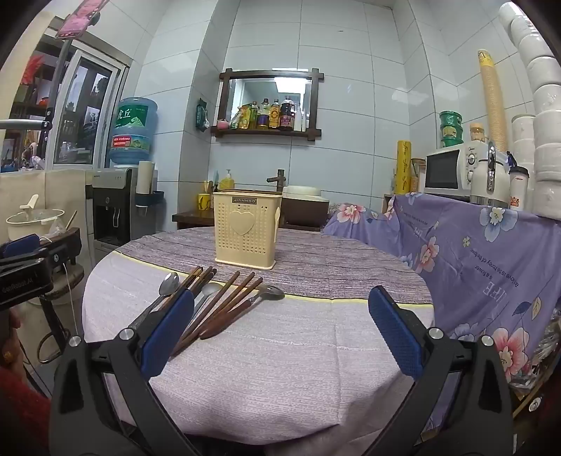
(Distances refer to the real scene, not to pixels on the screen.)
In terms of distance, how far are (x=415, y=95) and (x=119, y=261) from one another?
6.051ft

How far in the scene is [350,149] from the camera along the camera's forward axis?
4.495 feet

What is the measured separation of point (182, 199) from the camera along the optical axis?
1174mm

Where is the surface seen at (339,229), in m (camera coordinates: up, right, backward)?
(-0.013, 0.272, -0.974)

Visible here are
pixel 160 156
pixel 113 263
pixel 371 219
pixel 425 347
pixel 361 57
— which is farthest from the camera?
pixel 361 57

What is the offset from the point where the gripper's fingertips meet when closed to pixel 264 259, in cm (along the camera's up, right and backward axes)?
(-3.3, -3.6, -31.5)

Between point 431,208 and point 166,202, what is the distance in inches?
54.37

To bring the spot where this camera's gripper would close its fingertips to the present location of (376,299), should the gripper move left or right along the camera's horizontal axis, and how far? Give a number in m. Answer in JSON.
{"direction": "right", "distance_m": 0.048}

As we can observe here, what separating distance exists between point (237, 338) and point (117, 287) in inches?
9.31

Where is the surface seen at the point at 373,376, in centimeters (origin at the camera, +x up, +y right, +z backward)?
(-14.9, 9.2, -16.2)

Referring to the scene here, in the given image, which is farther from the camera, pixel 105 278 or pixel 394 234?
pixel 394 234

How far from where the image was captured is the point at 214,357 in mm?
186

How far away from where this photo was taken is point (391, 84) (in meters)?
1.238

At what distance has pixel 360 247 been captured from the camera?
0.652 m

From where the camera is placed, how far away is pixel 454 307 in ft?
1.589

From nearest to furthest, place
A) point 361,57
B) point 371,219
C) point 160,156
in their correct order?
1. point 371,219
2. point 160,156
3. point 361,57

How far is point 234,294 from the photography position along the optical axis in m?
0.325

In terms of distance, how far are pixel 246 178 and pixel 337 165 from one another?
63.5 cm

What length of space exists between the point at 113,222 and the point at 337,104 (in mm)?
1599

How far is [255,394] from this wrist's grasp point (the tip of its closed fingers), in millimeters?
112

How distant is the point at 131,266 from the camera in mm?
371

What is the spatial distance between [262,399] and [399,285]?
1.152ft

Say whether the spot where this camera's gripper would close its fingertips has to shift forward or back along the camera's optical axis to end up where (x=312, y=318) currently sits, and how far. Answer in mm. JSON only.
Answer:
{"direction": "forward", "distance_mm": 146}

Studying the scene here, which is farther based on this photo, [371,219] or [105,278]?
[371,219]

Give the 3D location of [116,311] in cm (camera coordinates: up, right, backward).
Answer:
(-11.9, -23.0, -21.8)

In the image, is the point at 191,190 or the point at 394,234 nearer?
the point at 394,234

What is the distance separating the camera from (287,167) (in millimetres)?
1429
